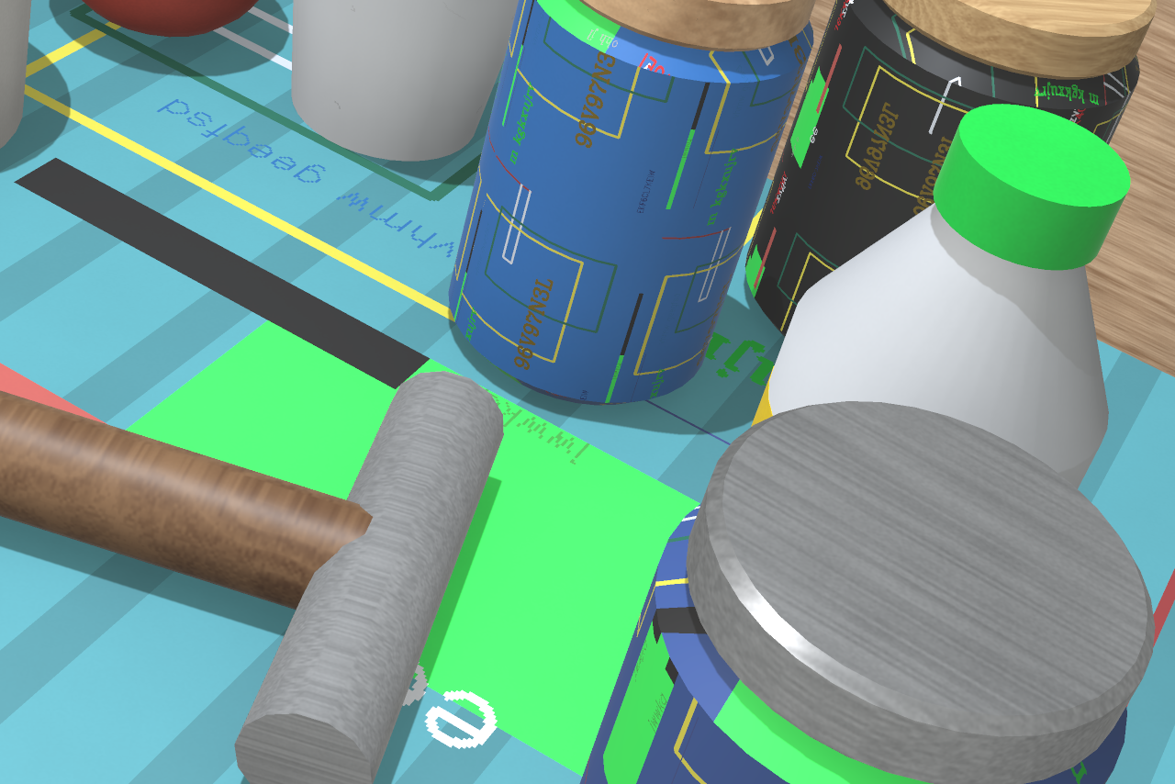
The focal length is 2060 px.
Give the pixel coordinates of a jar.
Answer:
(880,616)

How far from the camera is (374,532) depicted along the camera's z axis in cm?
42.0

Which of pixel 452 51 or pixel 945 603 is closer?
pixel 945 603

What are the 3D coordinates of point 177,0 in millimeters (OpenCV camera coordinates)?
(-112, -107, 566)

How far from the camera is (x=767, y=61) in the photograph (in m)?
0.455

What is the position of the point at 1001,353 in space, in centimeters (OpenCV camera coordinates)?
(7.0, -0.6, 34.7)

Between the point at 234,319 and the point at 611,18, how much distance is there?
0.412ft

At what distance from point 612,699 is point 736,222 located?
0.177m

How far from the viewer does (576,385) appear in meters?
0.499

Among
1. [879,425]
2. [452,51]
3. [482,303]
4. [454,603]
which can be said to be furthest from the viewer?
[452,51]

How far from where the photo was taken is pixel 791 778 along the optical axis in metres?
0.291

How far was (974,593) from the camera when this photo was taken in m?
0.301

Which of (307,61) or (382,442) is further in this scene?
(307,61)

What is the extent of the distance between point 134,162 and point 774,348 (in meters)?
0.176

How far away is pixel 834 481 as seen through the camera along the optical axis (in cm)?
31.3

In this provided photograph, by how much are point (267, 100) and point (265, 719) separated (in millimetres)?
249

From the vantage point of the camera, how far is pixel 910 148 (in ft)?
1.633

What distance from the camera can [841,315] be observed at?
1.182ft
